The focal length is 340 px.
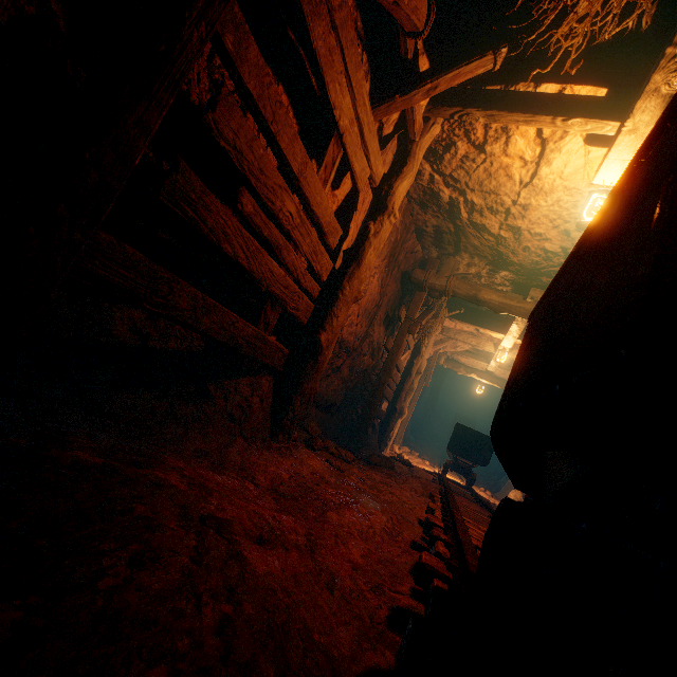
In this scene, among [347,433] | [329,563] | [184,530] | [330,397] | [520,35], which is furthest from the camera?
[347,433]

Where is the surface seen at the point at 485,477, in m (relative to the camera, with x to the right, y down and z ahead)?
(6.49, 6.16, 14.99)

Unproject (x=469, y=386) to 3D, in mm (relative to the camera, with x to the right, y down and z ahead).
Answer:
(8834, 3255, 22891)

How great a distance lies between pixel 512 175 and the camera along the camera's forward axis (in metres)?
4.57

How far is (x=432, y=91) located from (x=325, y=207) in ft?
5.24

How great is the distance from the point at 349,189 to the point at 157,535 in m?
3.67

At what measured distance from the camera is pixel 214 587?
42.4 inches

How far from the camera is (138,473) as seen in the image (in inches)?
59.2

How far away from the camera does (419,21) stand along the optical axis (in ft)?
8.77

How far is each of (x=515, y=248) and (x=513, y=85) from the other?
8.90 ft

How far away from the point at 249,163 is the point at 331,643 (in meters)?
2.44

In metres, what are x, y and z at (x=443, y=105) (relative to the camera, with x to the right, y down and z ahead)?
(1.14, -2.52, 3.65)

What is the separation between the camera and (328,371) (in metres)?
5.91

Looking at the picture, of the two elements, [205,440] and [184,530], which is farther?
[205,440]

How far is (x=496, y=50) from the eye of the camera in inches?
120

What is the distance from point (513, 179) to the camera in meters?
4.61

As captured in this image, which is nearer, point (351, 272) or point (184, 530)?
point (184, 530)

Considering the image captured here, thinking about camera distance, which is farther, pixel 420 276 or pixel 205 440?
pixel 420 276

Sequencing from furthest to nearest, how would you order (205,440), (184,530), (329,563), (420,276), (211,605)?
1. (420,276)
2. (205,440)
3. (329,563)
4. (184,530)
5. (211,605)

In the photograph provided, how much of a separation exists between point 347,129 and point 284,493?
3076 millimetres

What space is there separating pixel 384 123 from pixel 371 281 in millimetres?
2607

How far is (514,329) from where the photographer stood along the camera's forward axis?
804 centimetres

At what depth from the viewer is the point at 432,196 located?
573cm
